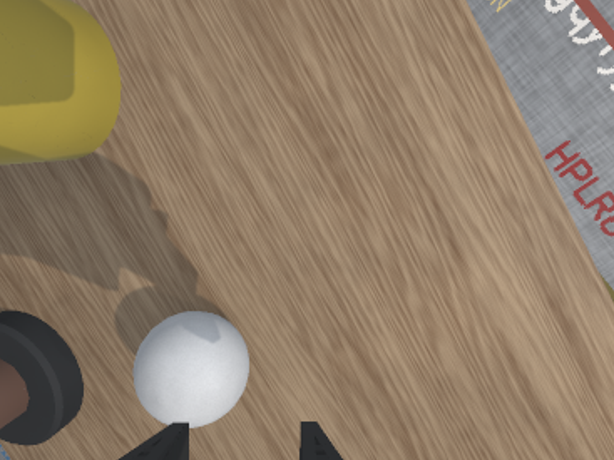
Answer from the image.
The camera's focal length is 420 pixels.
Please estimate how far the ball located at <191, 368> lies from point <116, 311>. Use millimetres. about 94 mm
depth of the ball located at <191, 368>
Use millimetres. about 185 mm
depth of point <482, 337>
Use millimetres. about 199 mm
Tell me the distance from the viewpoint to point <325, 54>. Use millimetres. about 190 mm
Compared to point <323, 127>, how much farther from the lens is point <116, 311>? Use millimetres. about 56 mm
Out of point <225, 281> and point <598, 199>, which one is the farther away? point <225, 281>
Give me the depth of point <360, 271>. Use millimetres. about 208 mm
